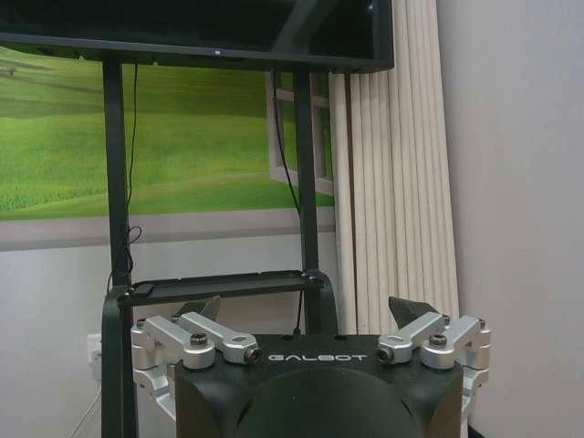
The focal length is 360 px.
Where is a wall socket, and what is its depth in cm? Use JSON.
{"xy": [92, 344], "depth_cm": 104.1}
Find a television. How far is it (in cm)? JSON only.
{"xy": [335, 36], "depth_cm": 96.1}
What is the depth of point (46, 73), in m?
1.02
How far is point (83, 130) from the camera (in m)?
1.04
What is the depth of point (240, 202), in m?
1.13
